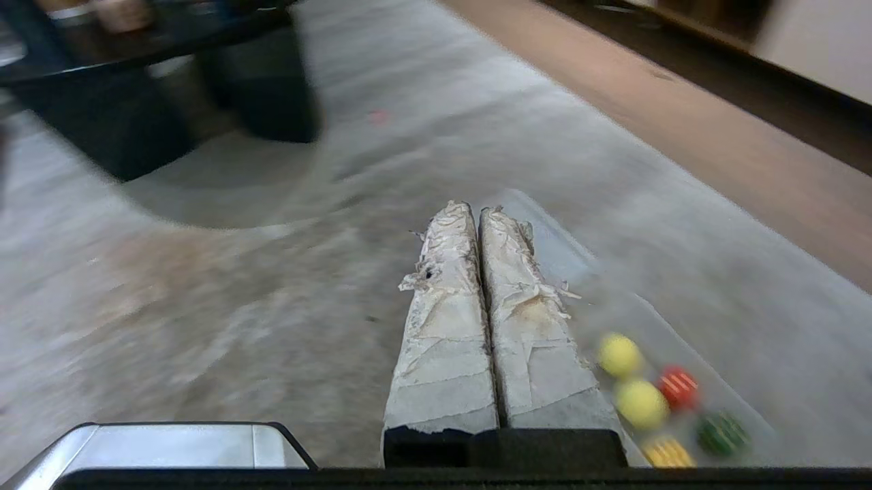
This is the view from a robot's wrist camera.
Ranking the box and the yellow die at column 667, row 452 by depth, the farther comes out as the box.
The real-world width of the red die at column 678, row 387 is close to 5.1 centimeters.
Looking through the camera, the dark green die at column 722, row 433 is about 60.8 centimeters away.
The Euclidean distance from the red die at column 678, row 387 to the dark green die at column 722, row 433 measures 7.8 centimeters.
